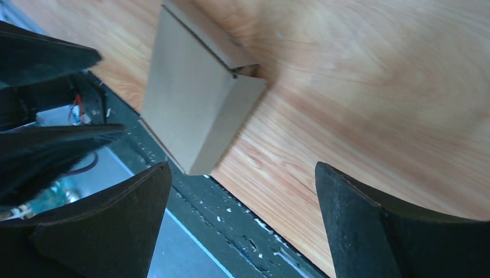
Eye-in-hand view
Query: how far left or right do the fingers have to go to be in line with the box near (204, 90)
Give it in cm. No need to be exact. Tell me briefly.
Result: Roughly 2 cm left for the box.
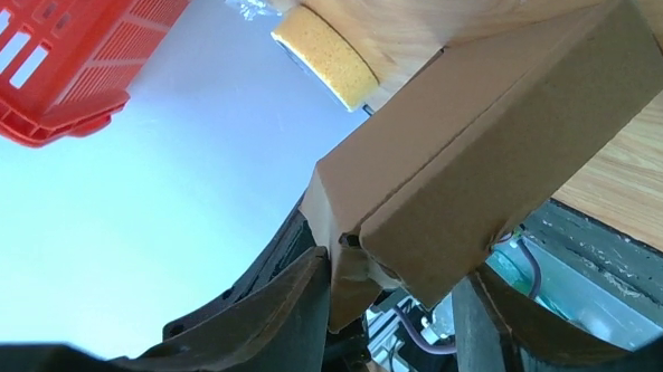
Query: how far left or right do the fingers have to go to be in line with the box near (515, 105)
Give it in cm. No need to be exact. Tell me briefly.
Result: Roughly 3 cm right for the box.
